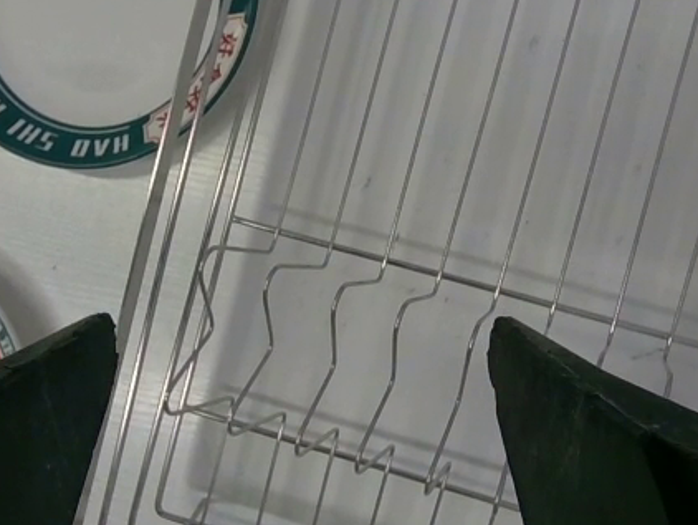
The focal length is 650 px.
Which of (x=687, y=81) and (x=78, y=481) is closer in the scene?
(x=78, y=481)

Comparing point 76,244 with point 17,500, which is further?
point 76,244

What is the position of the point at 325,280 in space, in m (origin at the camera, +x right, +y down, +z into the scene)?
(-0.014, 0.010, 0.364)

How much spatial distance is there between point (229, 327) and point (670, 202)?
9.79 inches

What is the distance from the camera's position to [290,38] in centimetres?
36.2

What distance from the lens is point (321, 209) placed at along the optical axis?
1.193 feet

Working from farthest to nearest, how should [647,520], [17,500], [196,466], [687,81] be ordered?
[196,466] → [687,81] → [17,500] → [647,520]

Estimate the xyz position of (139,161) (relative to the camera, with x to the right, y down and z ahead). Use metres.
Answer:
(-0.122, -0.059, 0.372)

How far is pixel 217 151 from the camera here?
0.368 meters

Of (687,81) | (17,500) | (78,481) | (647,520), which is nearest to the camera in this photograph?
(647,520)

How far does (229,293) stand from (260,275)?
21 mm

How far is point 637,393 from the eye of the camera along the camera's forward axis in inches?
3.94

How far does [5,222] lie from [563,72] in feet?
1.087

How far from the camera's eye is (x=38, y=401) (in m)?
0.109

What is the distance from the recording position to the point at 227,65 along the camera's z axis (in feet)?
1.145

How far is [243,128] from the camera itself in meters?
0.367

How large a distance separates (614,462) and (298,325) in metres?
0.288

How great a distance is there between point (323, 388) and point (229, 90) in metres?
0.176

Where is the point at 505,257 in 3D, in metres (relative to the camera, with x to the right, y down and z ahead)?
(0.084, -0.003, 0.353)

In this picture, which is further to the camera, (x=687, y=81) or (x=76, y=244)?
(x=76, y=244)

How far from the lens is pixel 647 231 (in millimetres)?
349

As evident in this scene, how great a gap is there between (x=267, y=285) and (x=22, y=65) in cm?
19.6

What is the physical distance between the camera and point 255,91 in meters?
0.365
